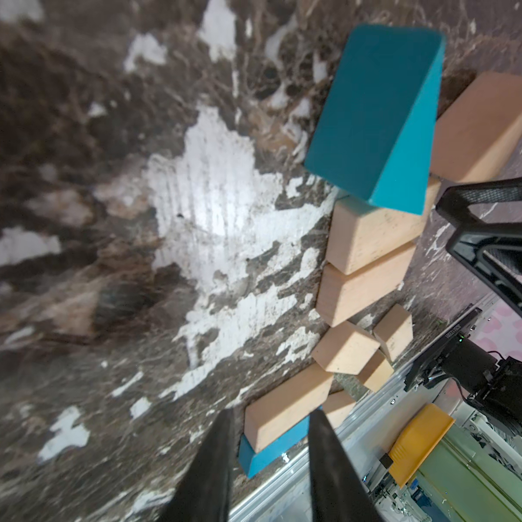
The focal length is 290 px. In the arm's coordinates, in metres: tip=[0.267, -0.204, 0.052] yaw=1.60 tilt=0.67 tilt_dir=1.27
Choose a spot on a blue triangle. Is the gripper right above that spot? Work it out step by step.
Blue triangle: at (369, 118)
Spot straight below the gripper: (213, 339)
Gap right in the picture ≈ 0.048 m
Gap up in the picture ≈ 0.077 m
Picture right, in the arm's axes = (cos(yaw), sin(yaw)) = (cos(1.60), sin(1.60)) = (-0.029, 1.000)
Picture up, in the arm's axes = (-sin(yaw), cos(yaw)) = (-1.000, -0.029)
Move = gap right * picture right + gap up * picture up = 0.048 * (-0.029, 1.000) + 0.077 * (-1.000, -0.029) = (-0.078, 0.046) m
New position = tip + move = (0.267, -0.204) + (-0.078, 0.046) = (0.189, -0.158) m
Distance to move = sqrt((-0.078)^2 + 0.046^2) = 0.091 m
Lined up (within 0.02 m)? 0.091 >= 0.02, so no
